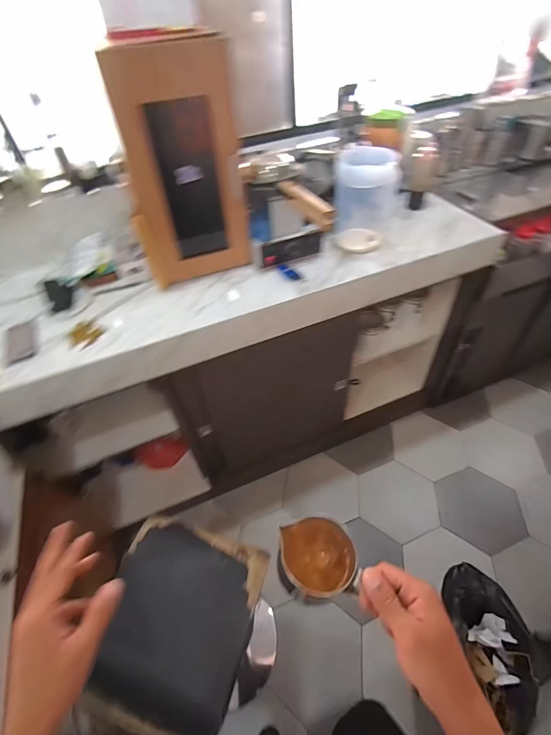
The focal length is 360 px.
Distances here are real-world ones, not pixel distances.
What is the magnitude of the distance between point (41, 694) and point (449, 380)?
5.598 feet

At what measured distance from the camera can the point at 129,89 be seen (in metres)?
0.71

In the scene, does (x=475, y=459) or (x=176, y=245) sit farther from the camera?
(x=475, y=459)

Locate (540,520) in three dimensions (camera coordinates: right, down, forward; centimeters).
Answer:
(102.8, 59.5, 138.2)

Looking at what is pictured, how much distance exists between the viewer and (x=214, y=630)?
76.5 cm

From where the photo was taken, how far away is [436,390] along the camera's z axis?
1708 millimetres

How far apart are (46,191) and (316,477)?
1.48 metres

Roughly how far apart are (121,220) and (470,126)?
1362 mm

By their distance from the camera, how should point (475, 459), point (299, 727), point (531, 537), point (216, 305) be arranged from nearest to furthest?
point (216, 305), point (299, 727), point (531, 537), point (475, 459)

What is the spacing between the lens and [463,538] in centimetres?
141.0

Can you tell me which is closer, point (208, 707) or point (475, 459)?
point (208, 707)

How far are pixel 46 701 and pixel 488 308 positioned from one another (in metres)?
1.57

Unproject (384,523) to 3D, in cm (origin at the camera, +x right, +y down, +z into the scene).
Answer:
(44.2, 62.9, 143.7)

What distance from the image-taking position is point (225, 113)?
83.2cm

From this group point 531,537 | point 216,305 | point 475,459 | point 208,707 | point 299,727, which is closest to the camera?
point 208,707

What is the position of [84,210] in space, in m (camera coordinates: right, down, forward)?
(-0.607, -0.497, 1.128)

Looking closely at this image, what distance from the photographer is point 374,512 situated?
4.845ft

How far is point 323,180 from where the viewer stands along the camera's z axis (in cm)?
115.9

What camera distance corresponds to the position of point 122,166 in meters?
1.14

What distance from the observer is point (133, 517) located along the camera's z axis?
1501mm

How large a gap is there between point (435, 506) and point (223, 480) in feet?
2.89

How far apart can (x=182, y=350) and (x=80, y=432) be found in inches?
25.42

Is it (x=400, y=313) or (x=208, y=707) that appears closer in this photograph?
(x=208, y=707)
